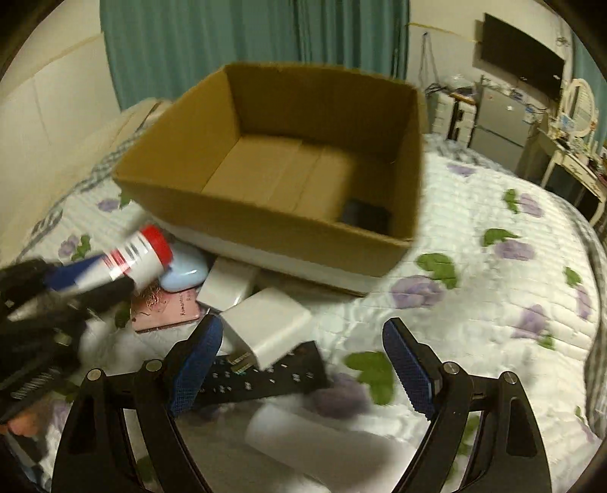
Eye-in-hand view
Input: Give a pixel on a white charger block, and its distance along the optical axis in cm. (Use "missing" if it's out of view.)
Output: [269, 326], 14.9 cm
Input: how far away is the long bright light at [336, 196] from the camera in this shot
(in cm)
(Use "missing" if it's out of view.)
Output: missing
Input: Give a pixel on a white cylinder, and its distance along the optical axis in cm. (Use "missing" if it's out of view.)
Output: [326, 440], 9.3 cm
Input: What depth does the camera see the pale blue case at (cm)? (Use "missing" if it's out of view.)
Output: 18.0 cm
